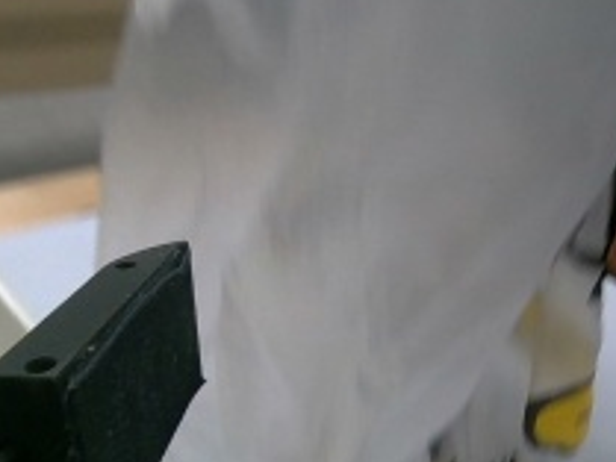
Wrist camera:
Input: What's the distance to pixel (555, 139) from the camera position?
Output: Approximately 142 millimetres.
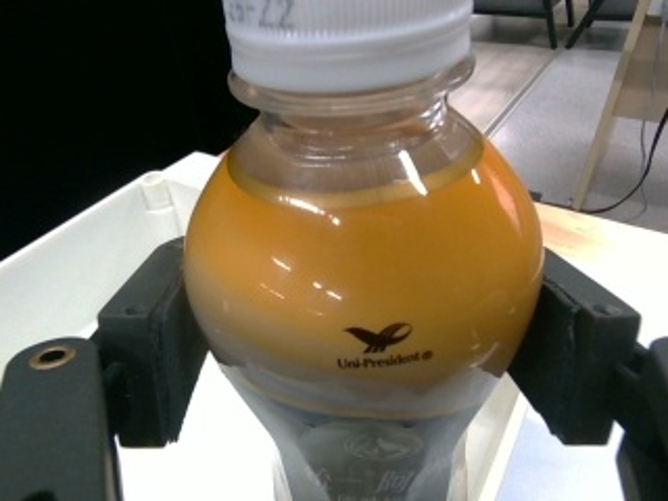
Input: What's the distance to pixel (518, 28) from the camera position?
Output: Approximately 3199 millimetres.
